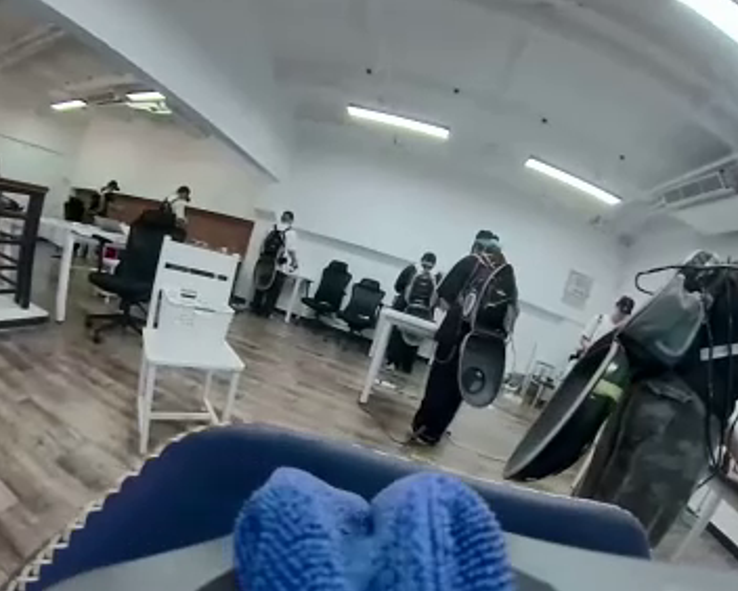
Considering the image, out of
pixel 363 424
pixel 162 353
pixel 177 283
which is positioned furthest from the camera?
pixel 363 424

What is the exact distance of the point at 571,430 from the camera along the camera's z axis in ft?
1.82

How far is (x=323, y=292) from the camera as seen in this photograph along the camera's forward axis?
16.513 feet

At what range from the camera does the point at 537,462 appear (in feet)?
1.85

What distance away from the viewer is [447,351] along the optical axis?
1.97 metres

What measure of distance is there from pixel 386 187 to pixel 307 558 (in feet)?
17.05

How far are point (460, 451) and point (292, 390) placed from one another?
4.329ft

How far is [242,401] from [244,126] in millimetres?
3444

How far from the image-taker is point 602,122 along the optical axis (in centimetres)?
288.8

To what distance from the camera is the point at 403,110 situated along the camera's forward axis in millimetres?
4107

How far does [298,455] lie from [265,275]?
4.54 m

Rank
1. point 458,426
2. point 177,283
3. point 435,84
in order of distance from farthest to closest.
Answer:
point 435,84
point 458,426
point 177,283

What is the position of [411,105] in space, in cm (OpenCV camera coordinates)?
(55.4, -250.8, 395.7)

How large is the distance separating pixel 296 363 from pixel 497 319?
186.5cm

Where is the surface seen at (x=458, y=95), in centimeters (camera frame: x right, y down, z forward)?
(103.3, -240.2, 349.1)

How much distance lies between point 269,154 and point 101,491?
15.260 feet

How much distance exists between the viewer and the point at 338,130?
5.02 metres

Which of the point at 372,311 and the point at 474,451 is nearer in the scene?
the point at 474,451

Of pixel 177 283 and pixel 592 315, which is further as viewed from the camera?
pixel 592 315

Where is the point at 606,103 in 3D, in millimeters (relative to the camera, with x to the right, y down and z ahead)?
(2365, -2052, 2624)

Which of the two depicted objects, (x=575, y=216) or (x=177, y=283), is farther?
(x=575, y=216)

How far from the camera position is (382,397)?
106.68 inches

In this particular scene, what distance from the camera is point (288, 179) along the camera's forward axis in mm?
5139
